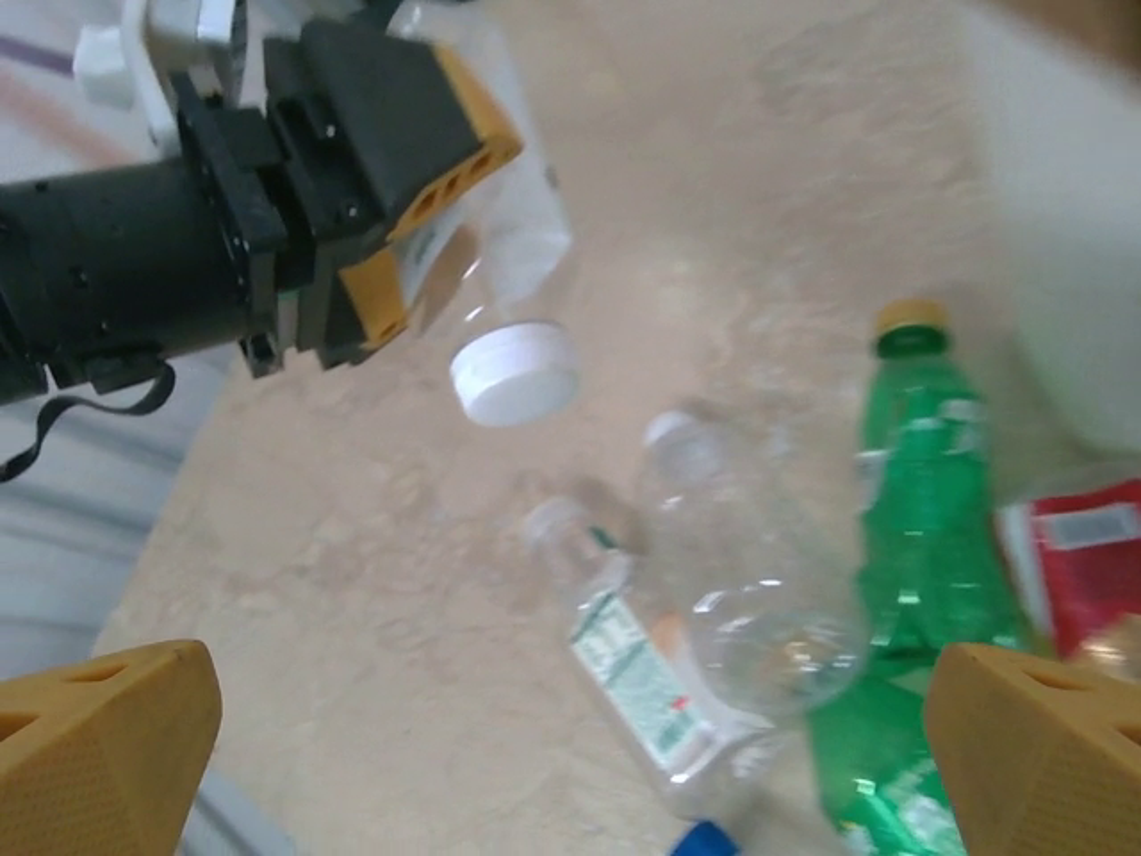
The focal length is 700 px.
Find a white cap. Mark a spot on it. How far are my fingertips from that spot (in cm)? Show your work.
Where the fingertips would meet: pixel (571, 676), depth ≈ 9.4 cm
White cap: pixel (512, 375), depth ≈ 20.0 cm
Ahead = object depth − fingertip depth = 20.0 − 9.4 = 10.6 cm
Right of the fingertips ≈ -1.6 cm
Down from the fingertips ≈ -4.8 cm
Distance = √(ahead² + right² + down²) = √(10.6² + (-1.6)² + (-4.8)²) = 11.7 cm
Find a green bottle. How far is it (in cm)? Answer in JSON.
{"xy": [933, 578], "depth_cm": 24.0}
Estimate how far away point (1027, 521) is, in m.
0.236
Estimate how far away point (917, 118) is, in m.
0.385
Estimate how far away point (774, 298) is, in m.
0.389
